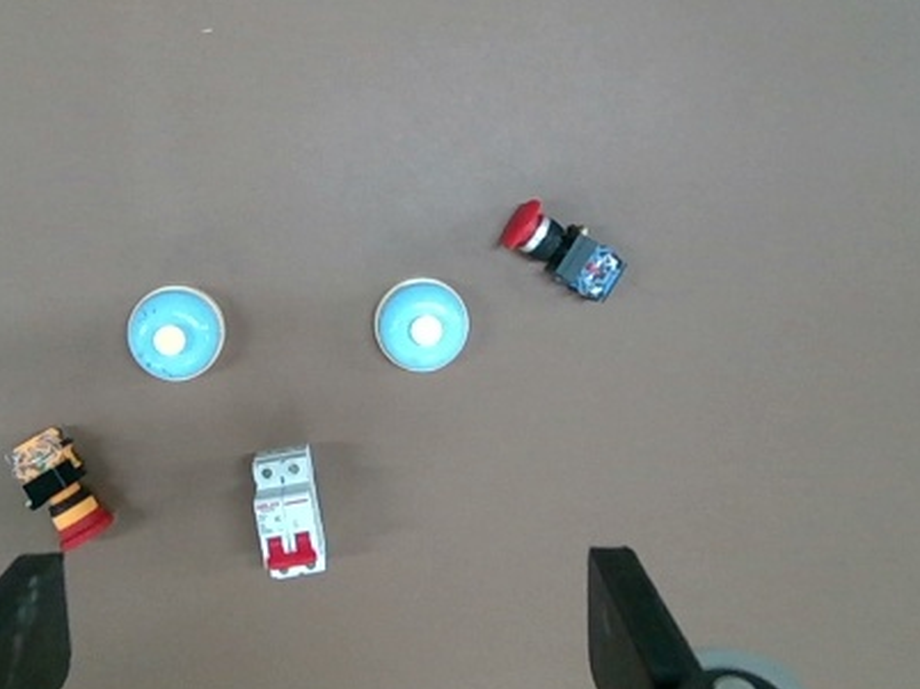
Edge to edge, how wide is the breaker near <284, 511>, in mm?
Roughly 41 millimeters.
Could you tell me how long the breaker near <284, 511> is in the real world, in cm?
Roughly 7.6 centimeters.
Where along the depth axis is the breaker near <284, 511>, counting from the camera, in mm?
Roughly 549 millimeters.
